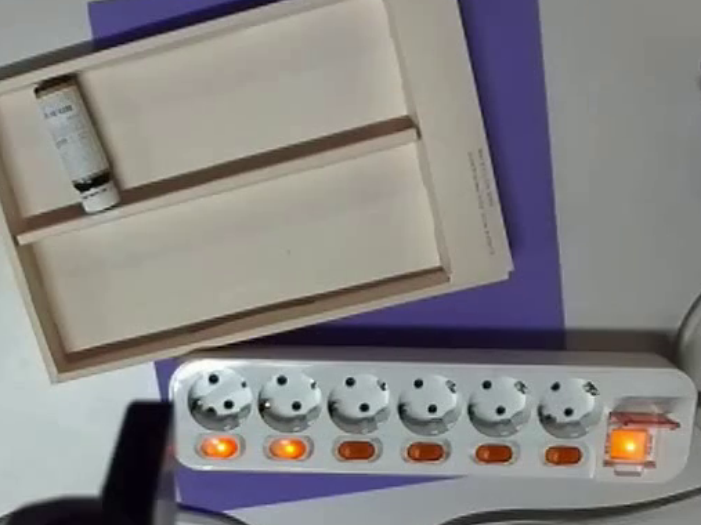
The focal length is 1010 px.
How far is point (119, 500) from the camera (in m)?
0.127
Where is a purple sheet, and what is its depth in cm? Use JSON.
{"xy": [494, 315], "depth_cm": 63.2}
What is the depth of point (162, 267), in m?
0.620
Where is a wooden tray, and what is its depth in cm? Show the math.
Location: (291, 126)
Endpoints: (4, 230), (480, 116)
Apparent size = sqrt((480 - 4)**2 + (230 - 116)**2) = 489 px
True size ~ 28.8 cm
Depth = focal length * true size / apparent size = 1010 * 28.8 / 489 = 59.5 cm
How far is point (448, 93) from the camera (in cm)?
58.3
